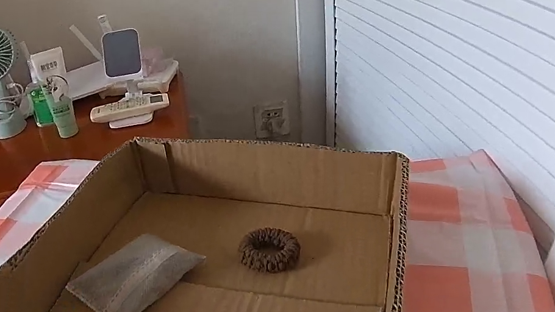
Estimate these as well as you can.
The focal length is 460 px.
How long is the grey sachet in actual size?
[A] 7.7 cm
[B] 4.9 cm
A
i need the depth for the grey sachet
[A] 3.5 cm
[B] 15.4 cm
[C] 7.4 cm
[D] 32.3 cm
D
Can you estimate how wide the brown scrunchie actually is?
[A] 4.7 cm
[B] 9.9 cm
A
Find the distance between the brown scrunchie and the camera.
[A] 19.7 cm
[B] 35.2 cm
B
